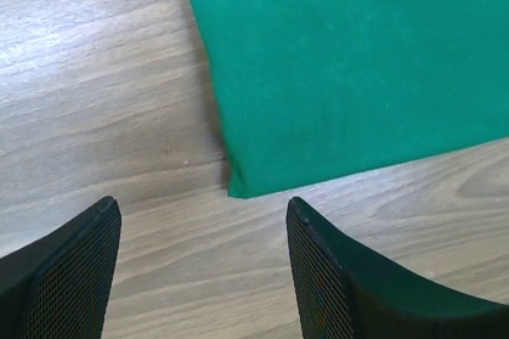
**Question:** What's the z-distance of the green cloth at x=400, y=6 from the camera? Measure in mm. Return JSON.
**Answer:** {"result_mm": 214}

**Question:** Would you say the green cloth at x=400, y=6 is left or right of the gripper? Return JSON.
**Answer:** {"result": "right"}

